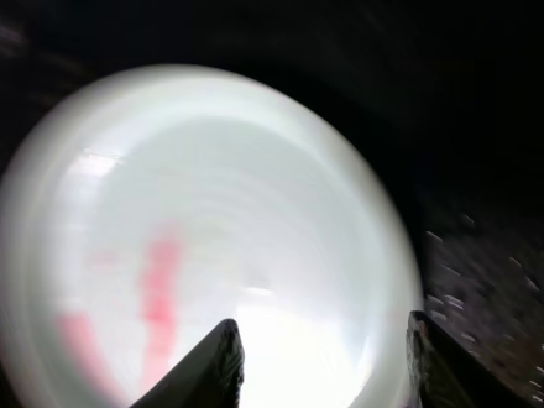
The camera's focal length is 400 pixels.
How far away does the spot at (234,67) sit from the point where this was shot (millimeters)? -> 165
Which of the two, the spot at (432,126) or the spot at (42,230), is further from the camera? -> spot at (42,230)
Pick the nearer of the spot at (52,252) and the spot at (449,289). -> spot at (449,289)
